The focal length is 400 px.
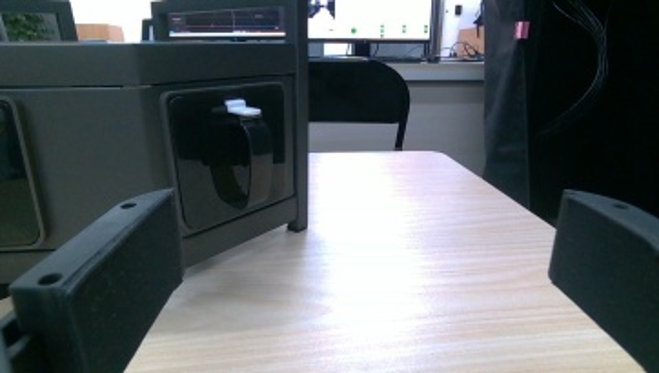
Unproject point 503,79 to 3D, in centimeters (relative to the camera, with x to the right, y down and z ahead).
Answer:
(57.3, -35.4, 129.5)

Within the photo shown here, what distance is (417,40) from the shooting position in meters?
1.812

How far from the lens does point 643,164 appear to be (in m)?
1.145

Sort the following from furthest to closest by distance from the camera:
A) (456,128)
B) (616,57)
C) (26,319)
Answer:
(456,128), (616,57), (26,319)

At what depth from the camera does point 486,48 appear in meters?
1.377

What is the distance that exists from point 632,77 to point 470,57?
831 millimetres

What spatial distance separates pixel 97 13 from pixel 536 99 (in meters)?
4.190

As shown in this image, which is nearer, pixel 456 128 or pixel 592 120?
pixel 592 120

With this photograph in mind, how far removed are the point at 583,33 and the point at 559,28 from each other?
7.0 centimetres

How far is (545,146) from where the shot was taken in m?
1.320

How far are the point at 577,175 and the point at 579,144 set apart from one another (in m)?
0.104

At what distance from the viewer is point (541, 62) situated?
128.0cm

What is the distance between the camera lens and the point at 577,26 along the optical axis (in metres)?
1.221

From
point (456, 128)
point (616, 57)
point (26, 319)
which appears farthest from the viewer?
point (456, 128)

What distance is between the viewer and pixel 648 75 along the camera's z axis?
1.095 meters

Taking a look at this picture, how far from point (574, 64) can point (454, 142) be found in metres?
0.594

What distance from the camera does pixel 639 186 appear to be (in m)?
1.164

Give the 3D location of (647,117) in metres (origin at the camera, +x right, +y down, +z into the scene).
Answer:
(0.899, -0.196, 1.110)

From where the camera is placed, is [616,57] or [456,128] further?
[456,128]

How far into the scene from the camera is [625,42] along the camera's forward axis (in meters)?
1.140

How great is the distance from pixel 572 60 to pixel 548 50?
0.079 metres

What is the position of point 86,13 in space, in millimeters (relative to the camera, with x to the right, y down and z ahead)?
(-2418, -1722, 3874)
